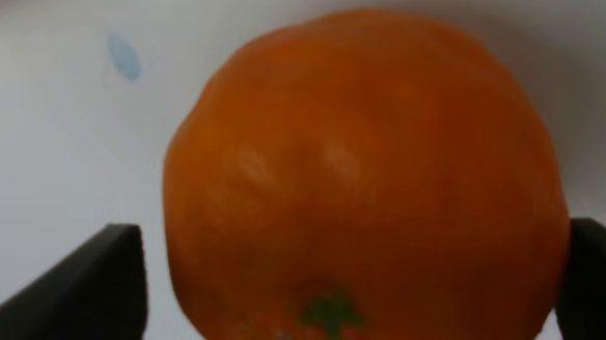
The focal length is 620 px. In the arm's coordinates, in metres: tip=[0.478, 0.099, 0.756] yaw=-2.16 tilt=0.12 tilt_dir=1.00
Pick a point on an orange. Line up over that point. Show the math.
Orange: at (363, 174)
Spot straight below the gripper: (366, 166)
Error right in the picture ≈ 0.002 m
Error up in the picture ≈ 0.031 m
Picture right, in the arm's axes = (cos(yaw), sin(yaw)) = (cos(-2.16), sin(-2.16)) = (-0.556, -0.831)
Picture up, in the arm's axes = (-sin(yaw), cos(yaw)) = (0.831, -0.556)
Move = error right × picture right + error up × picture up = 0.002 × (-0.556, -0.831) + 0.031 × (0.831, -0.556) = (0.025, -0.019) m
Goal = tip + move = (0.478, 0.099) + (0.025, -0.019) = (0.503, 0.080) m
Length of the move = √(0.025² + (-0.019)²) = 0.031 m
Lined up before the move (within 0.02 m)? 0.031 ≥ 0.02, so no
